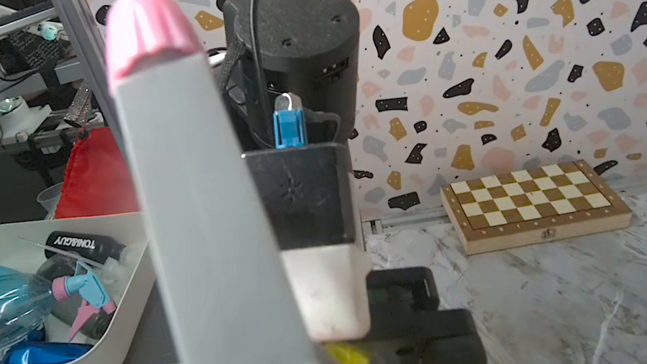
**The chessboard length? Report lengths in millimetres.**
246 millimetres

**How far is the chessboard from where the picture was taken? Report lengths in millimetres.**
679 millimetres

